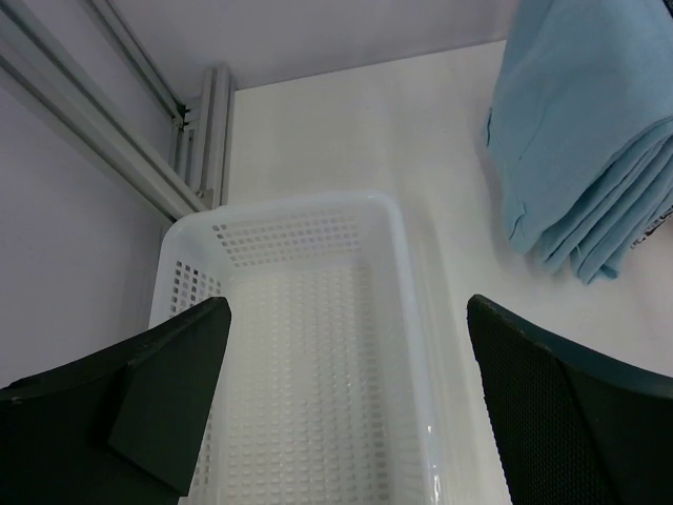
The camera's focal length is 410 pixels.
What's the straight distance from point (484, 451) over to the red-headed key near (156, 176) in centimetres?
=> I can't find the red-headed key in this picture.
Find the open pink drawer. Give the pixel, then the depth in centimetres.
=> This photo doesn't show any open pink drawer.
If I drew a straight line from point (557, 398) to point (522, 65), how long would it be in centimetres?
=> About 34.3 cm apart.
What's the distance from my viewpoint to the white perforated basket near (305, 210) in centimetres?
=> Close to 45.4 cm.
Depth estimate for point (269, 167), please. (in centimetres)
=> Maybe 61.3 cm.
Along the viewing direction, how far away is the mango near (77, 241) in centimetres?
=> I don't see the mango anywhere in the frame.
